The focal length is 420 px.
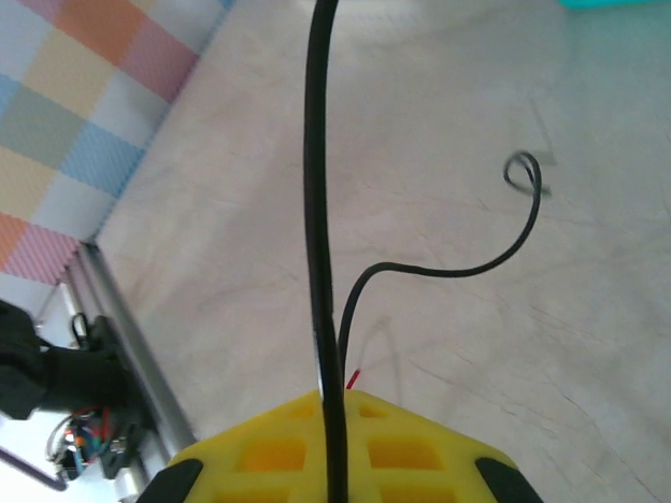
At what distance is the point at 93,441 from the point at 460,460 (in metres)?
0.448

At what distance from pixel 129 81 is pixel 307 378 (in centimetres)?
55.7

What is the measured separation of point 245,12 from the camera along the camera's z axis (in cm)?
56.7

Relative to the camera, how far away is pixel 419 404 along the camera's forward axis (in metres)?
0.228

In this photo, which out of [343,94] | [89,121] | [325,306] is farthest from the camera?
[89,121]

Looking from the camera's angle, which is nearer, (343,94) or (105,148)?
(343,94)

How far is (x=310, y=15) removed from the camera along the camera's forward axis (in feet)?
1.494

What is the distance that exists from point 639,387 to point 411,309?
114 mm

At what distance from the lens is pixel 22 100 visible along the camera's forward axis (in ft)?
1.813

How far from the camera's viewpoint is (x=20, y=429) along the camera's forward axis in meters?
0.551

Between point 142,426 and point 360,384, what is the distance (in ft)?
0.767

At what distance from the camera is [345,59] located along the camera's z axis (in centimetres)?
38.4

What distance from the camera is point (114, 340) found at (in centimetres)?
46.7

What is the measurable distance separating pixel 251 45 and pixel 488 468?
1.824 feet

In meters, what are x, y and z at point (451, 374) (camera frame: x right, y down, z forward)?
(0.061, 0.065, 0.224)

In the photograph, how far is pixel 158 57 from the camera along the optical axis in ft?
2.076

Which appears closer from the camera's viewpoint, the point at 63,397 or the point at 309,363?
the point at 309,363

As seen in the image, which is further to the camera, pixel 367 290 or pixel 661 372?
pixel 367 290

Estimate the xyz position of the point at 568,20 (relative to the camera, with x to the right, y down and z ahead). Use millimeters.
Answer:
(140, -139, 254)

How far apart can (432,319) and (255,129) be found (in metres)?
0.295

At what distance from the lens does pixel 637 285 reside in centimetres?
18.6

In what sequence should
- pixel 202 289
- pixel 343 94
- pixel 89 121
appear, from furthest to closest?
1. pixel 89 121
2. pixel 202 289
3. pixel 343 94

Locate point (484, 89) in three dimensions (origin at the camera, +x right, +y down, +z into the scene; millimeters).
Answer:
(97, -105, 275)
